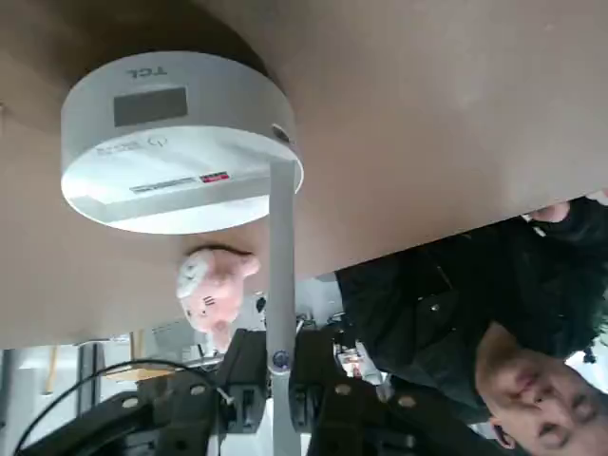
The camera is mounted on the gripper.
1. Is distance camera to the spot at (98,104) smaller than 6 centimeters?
No
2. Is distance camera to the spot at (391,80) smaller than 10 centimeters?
No
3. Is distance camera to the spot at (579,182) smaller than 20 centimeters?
No
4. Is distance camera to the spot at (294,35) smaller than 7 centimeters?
No
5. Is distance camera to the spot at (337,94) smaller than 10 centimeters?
No
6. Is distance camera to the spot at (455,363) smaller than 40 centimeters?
No
